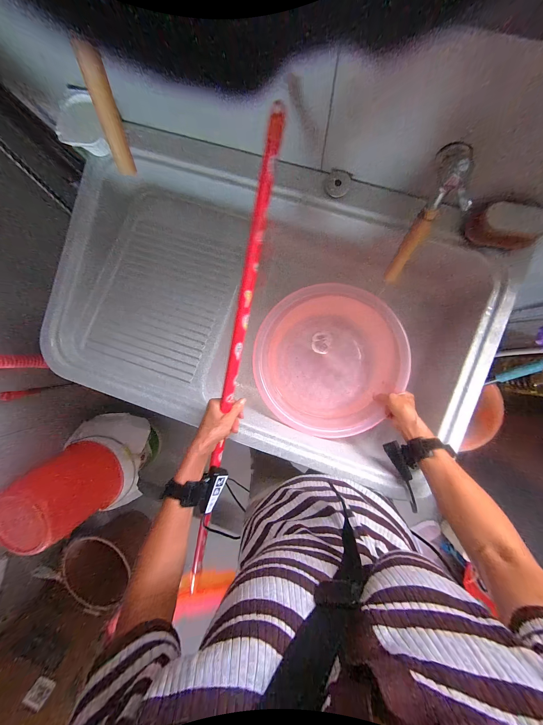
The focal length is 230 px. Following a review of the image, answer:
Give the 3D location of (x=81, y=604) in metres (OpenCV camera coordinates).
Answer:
(-0.873, 1.112, 1.049)

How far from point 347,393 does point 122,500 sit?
1026mm

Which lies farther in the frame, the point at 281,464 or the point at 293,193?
the point at 281,464

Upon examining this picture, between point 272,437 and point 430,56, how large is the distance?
2.108 feet

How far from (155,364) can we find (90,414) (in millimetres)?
731

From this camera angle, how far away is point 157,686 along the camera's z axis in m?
0.146

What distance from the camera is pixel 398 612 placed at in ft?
0.557

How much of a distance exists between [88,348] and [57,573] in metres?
1.140

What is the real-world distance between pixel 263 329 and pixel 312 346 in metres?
0.161

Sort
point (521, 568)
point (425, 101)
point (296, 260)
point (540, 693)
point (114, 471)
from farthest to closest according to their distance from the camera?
1. point (114, 471)
2. point (296, 260)
3. point (425, 101)
4. point (521, 568)
5. point (540, 693)

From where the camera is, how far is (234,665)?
14.8 centimetres

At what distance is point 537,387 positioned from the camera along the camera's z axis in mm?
928

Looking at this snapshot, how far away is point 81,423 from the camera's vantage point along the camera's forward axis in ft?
3.141

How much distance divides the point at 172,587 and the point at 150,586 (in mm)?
35

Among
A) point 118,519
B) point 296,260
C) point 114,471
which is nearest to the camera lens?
point 296,260

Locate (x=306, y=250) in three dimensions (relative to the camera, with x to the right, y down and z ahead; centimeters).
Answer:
(9.1, -29.1, 59.3)

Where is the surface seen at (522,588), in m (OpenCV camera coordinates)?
(0.249, 0.224, 0.226)

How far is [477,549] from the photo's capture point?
11.55 inches

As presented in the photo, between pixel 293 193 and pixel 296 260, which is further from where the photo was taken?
pixel 296 260

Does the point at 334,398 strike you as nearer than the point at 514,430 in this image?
Yes

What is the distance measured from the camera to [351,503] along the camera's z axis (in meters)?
0.367

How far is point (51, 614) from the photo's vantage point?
3.358 feet

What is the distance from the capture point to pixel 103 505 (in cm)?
99.4
